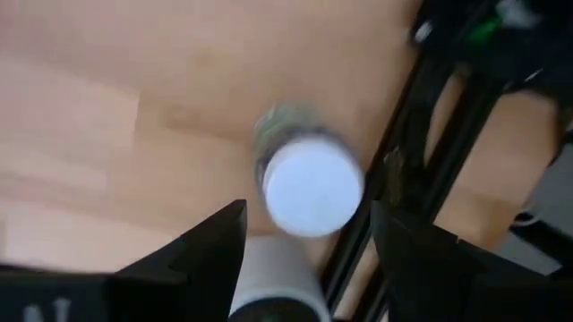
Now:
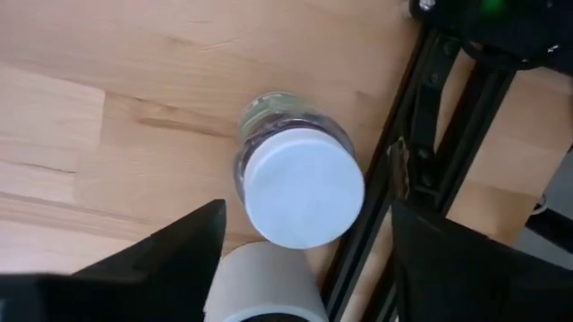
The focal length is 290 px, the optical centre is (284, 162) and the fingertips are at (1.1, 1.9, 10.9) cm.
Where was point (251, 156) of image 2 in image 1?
[269, 161]
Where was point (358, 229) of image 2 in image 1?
[356, 225]
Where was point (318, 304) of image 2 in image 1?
[318, 291]
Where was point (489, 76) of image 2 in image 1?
[476, 98]
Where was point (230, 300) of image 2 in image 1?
[242, 284]
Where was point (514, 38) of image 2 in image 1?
[498, 65]
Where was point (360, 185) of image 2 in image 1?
[357, 188]
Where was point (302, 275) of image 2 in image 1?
[302, 265]
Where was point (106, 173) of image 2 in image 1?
[136, 169]
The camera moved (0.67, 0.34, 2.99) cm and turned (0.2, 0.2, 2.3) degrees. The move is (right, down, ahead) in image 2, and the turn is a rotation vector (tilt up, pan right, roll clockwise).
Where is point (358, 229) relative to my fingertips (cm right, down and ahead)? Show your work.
In image 1: (356, 225)
Lens distortion: small
Corrected for the turn = (356, 225) rotated by (-0.2, -0.2, -2.3) degrees = (357, 223)
Parallax in y = 223 - 229 = -6 px, too small to triangulate
Depth ≈ 24.9 cm
Right of the camera = (x - centre x) × depth / focal length = (358 - 284) × 24.9 / 290 = 6.4 cm
Down from the camera = (y - centre y) × depth / focal length = (229 - 162) × 24.9 / 290 = 5.8 cm
From the fingertips = (right, down, depth) - fingertips = (6.4, 5.8, 24.9) - (1.1, 1.9, 10.9) = (5.3, 3.9, 14.0) cm
Between the fingers? no
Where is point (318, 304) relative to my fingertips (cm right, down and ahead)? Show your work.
In image 1: (318, 291)
Lens distortion: small
Corrected for the turn = (318, 291) rotated by (-0.2, -0.2, -2.3) degrees = (322, 291)
Parallax in y = 291 - 304 = -13 px
Pixels from centre = 291 - 162 = 129 px
Depth = (focal length × move down - pixels from centre × move ahead) / parallax = (290 × 0.34 - 129 × 2.99) / (-13) = (98.6 - 385.71) / (-13) = -287.11 / (-13) = 22.1 cm
Right of the camera ≈ 2.6 cm
Down from the camera ≈ 11.0 cm
From the fingertips = (right, down, depth) - fingertips = (2.6, 11.0, 22.1) - (1.1, 1.9, 10.9) = (1.5, 9.1, 11.2) cm
Between the fingers? no
